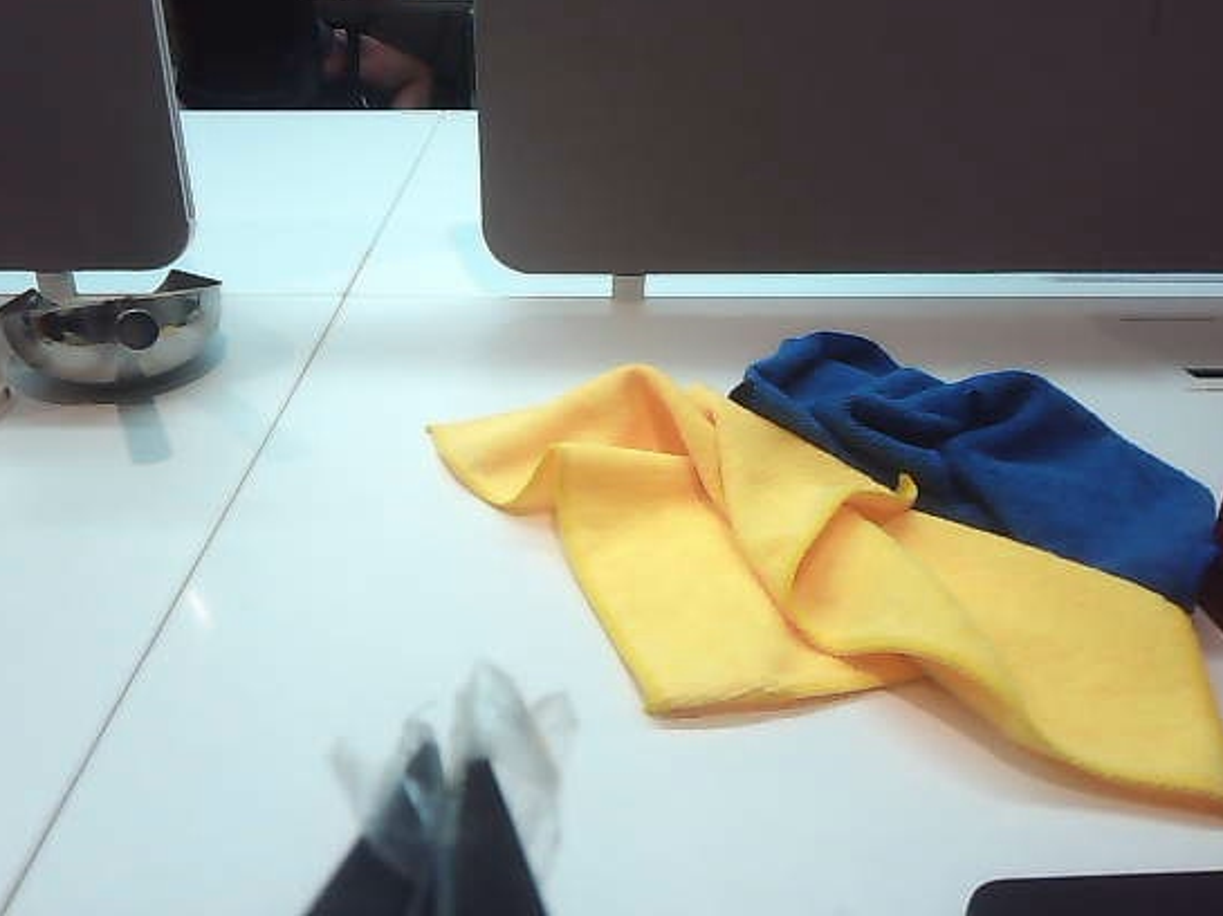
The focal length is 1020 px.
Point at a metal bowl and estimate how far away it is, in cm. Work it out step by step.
Position in the image: (126, 337)
Opposite edges: (107, 297), (119, 384)
Size in the image = sqrt((119 - 107)^2 + (384 - 297)^2) = 88 px
Actual size ≈ 4.8 cm
Depth = focal length * actual size / size in the image = 1020 * 4.8 / 88 = 55.6 cm
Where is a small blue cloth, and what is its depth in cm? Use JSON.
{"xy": [1008, 456], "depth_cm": 45.7}
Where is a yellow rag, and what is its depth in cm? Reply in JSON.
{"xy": [755, 578], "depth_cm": 40.0}
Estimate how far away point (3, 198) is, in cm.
66.8
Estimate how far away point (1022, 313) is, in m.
0.69
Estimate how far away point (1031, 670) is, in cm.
35.5
